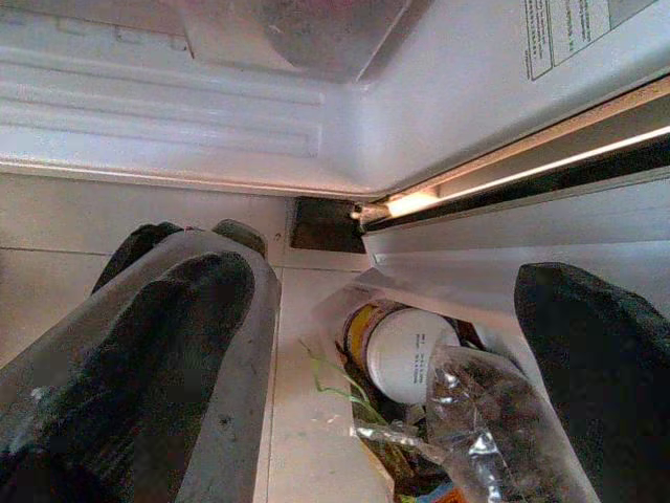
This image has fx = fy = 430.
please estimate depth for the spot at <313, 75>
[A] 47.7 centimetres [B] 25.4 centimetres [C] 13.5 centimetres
A

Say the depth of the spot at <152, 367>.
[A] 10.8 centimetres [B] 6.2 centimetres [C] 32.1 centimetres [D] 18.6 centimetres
B

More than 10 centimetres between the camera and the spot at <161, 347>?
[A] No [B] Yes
A

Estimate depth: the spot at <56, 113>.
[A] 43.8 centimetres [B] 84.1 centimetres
A

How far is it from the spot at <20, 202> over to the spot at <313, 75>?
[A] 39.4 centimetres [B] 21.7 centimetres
A

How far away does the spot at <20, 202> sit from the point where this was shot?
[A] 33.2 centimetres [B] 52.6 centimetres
B

